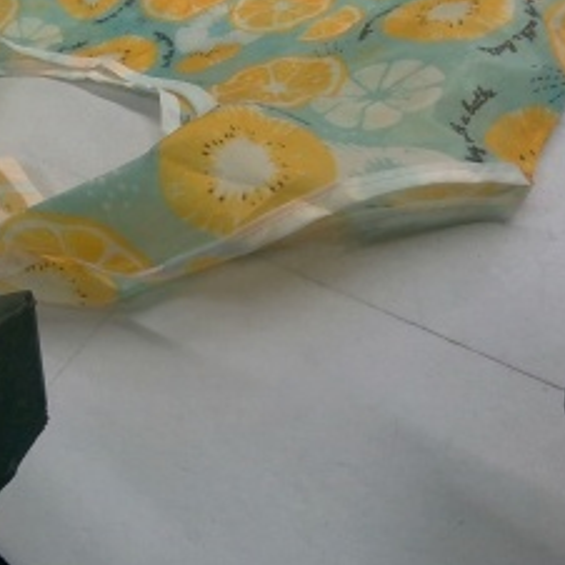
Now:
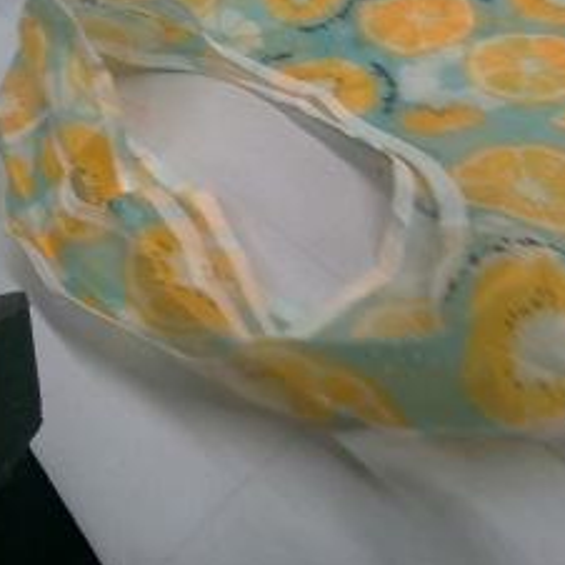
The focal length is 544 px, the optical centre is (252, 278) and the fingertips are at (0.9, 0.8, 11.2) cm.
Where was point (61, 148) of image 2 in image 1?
out of view
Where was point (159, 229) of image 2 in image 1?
out of view
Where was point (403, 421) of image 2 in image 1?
[147, 261]
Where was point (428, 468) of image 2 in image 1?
[211, 321]
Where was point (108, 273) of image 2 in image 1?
out of view
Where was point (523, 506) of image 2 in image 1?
[287, 327]
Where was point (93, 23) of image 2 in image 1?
out of view
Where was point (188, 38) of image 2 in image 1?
out of view
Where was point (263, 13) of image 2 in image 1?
[62, 16]
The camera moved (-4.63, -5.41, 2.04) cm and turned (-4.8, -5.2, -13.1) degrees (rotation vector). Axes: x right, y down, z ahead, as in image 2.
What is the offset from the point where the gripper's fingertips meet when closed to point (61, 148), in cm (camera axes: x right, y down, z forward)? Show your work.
Same point in image 1: out of view, so can't triangulate
Depth ≈ 21.7 cm
Right of the camera = (x - centre x) · depth / focal length = (61 - 252) · 21.7 / 544 = -7.6 cm
Down from the camera = (y - centre y) · depth / focal length = (148 - 278) · 21.7 / 544 = -5.2 cm
From the fingertips = (right, down, depth) - fingertips = (-7.6, -5.2, 21.7) - (0.9, 0.8, 11.2) = (-8.5, -6.0, 10.5) cm
Is that point where the fingertips would close? no
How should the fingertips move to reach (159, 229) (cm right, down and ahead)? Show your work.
Same point in image 1: out of view, so can't triangulate
Depth ≈ 16.4 cm
Right of the camera = (x - centre x) · depth / focal length = (159 - 252) · 16.4 / 544 = -2.8 cm
Down from the camera = (y - centre y) · depth / focal length = (229 - 278) · 16.4 / 544 = -1.5 cm
From the fingertips = (right, down, depth) - fingertips = (-2.8, -1.5, 16.4) - (0.9, 0.8, 11.2) = (-3.7, -2.3, 5.2) cm
Is that point where the fingertips would close? no
